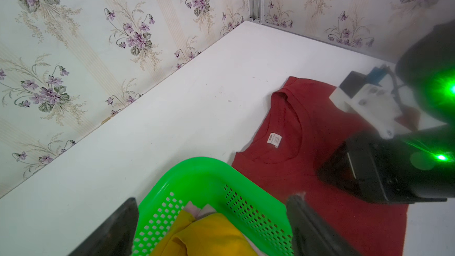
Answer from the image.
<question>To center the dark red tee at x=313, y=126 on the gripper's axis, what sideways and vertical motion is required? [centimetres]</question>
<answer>18.7cm to the right / 9.3cm down</answer>
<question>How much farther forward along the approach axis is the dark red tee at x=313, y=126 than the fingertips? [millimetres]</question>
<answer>214mm</answer>
